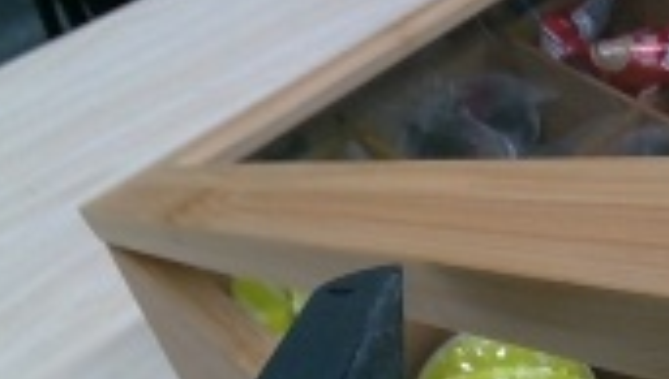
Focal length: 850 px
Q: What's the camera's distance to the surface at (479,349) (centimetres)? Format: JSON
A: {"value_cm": 23.0}
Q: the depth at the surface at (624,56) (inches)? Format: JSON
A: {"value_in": 10.7}
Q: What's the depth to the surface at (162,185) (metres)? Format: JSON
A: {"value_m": 0.244}
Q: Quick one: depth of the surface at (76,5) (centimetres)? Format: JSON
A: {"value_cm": 104.6}
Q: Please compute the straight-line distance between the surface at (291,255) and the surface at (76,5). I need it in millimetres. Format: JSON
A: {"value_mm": 936}
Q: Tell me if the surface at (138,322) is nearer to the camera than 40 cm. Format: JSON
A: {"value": true}
